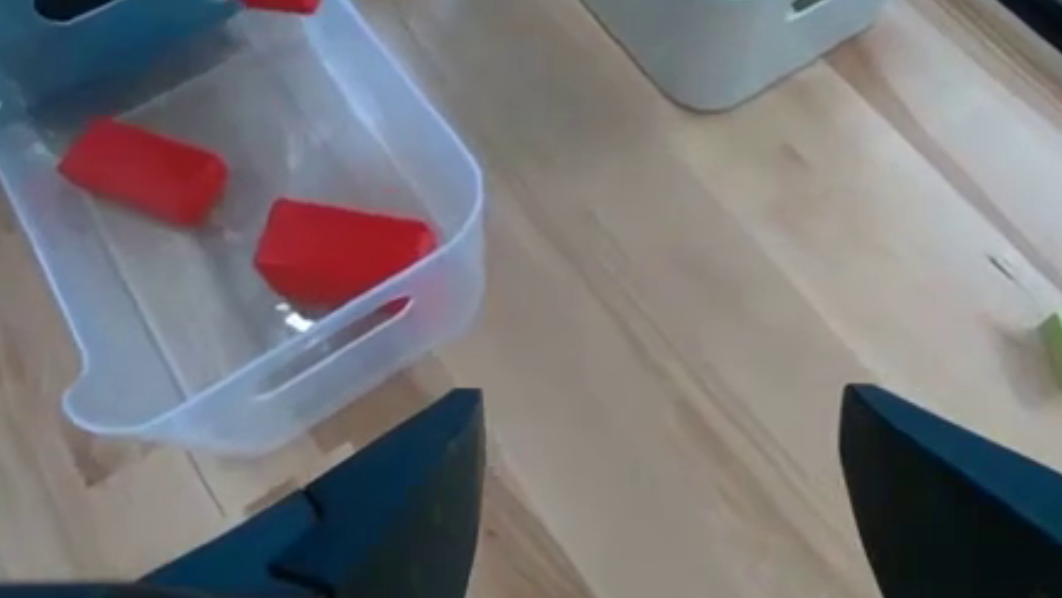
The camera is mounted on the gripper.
The breadth of the red bar block near (x=137, y=169) is about 3.2 centimetres.
The physical length of the red bar block near (x=137, y=169) comes to roughly 6.7 centimetres.
The red bar block near (x=137, y=169) is at a depth of 32.7 centimetres.
